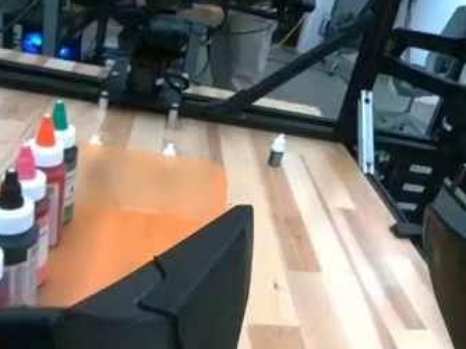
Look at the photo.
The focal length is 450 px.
Input: Must the end effector translate rightward to align with the red-labelled bottle at pixel [45, 145]?
Output: no
